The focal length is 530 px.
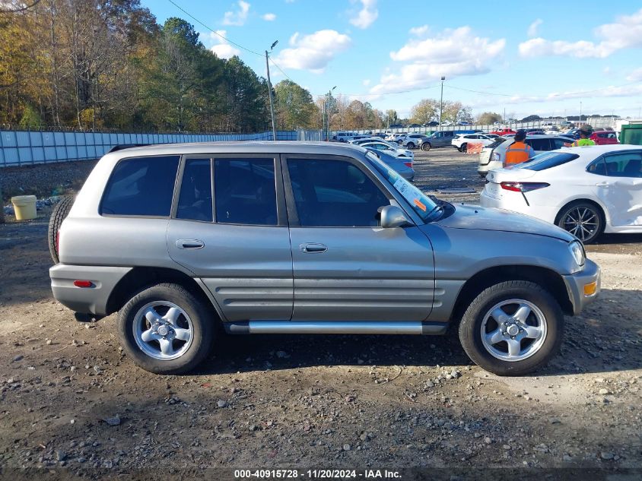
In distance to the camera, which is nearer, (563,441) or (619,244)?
(563,441)

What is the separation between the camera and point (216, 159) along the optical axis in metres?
4.37

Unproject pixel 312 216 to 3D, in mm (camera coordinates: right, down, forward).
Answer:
(-69, -187, 4188)

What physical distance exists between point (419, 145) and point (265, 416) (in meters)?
55.3

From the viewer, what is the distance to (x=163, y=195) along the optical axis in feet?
14.2

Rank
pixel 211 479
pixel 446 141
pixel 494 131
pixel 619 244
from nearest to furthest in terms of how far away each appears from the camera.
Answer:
1. pixel 211 479
2. pixel 619 244
3. pixel 446 141
4. pixel 494 131

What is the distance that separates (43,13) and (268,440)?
151 feet

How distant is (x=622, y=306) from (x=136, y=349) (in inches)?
195

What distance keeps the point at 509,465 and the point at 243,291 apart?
7.31 ft

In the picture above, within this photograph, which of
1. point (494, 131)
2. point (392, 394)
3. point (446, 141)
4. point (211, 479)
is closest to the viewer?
point (211, 479)

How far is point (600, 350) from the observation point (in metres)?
4.67

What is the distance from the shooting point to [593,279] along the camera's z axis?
4209mm

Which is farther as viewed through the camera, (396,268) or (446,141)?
(446,141)

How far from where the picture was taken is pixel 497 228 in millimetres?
4179

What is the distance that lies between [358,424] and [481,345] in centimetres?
125

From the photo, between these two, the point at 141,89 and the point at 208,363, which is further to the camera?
the point at 141,89

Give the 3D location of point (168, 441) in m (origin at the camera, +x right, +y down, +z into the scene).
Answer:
(-0.99, 1.30, 3.42)

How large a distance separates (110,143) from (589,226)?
1403 inches

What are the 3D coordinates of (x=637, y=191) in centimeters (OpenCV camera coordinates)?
(490, -75, 816)

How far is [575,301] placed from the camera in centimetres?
416

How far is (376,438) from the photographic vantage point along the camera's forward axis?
3408 mm

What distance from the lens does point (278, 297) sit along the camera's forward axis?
4.16m

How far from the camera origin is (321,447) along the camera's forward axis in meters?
3.31
